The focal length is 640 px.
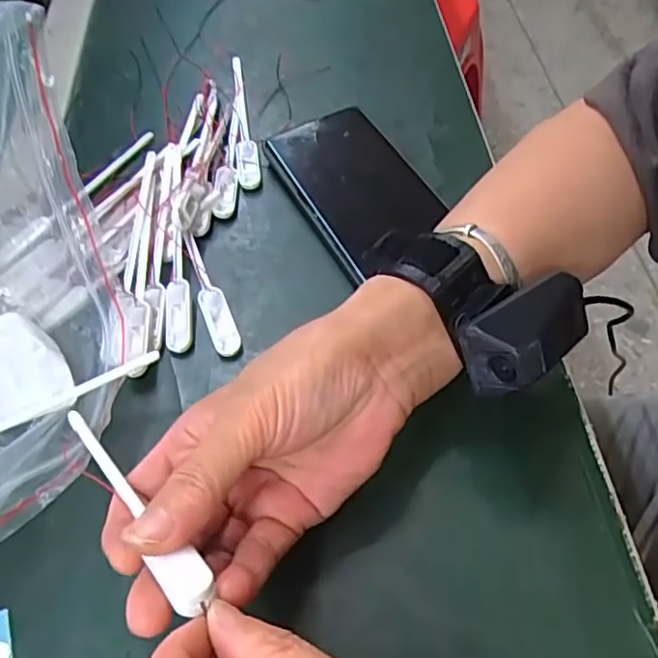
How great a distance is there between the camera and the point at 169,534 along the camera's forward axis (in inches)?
8.53

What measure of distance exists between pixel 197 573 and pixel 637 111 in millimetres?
303

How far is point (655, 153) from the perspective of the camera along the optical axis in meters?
0.325

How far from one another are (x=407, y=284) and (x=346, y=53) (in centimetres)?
29.2

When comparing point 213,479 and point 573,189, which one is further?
point 573,189

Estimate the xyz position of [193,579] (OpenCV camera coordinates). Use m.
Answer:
(-0.045, 0.083, 0.212)

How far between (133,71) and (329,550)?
410mm

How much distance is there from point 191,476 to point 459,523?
0.417ft

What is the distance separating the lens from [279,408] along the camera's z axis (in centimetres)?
24.2

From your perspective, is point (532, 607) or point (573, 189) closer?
point (532, 607)

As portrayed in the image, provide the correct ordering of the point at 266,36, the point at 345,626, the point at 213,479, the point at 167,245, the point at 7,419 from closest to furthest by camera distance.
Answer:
the point at 213,479 < the point at 345,626 < the point at 7,419 < the point at 167,245 < the point at 266,36

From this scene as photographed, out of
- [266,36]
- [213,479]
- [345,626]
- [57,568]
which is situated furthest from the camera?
[266,36]

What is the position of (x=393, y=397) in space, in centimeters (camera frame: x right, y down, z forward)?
(2.7, 2.9, 26.7)

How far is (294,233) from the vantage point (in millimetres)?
395

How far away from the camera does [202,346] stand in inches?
13.89

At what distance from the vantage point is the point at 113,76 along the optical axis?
1.665 ft

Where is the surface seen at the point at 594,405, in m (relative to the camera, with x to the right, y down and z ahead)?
(0.211, 0.061, 0.511)

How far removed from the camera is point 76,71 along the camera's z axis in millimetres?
504

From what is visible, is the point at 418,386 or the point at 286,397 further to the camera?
the point at 418,386

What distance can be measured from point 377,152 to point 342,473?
23.3cm

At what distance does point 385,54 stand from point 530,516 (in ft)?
1.170

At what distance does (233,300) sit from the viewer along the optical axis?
37.1 cm

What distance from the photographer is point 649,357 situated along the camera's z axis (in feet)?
3.805
